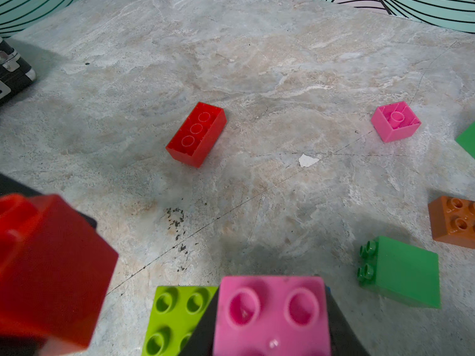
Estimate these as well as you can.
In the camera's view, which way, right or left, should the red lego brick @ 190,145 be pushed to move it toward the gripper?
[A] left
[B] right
B

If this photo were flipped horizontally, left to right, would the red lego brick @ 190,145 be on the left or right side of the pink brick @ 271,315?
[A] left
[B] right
B

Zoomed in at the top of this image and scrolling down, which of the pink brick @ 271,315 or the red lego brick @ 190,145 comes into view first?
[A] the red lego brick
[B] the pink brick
A

